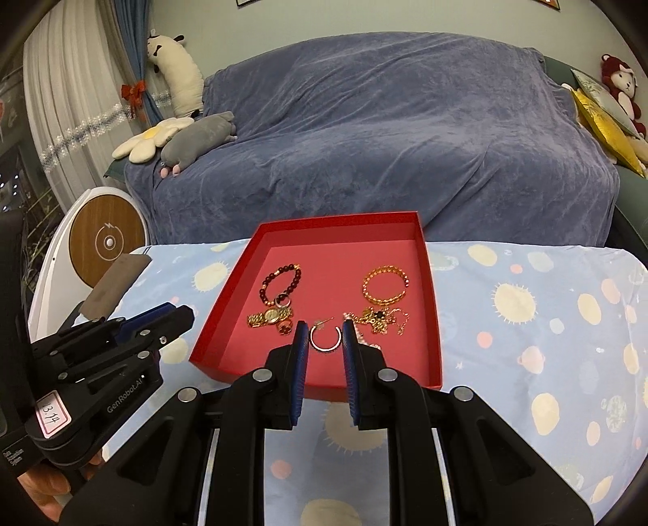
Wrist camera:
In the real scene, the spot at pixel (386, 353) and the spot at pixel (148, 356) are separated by 21.4 cm, point to point.
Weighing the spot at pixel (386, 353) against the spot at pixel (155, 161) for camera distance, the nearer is the spot at pixel (386, 353).
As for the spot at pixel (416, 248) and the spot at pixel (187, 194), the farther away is the spot at pixel (187, 194).
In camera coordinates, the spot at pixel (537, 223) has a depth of 58.7 cm.
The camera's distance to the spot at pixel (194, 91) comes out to 123.8 cm.
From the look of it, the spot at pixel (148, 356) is 9.2 cm from the camera.
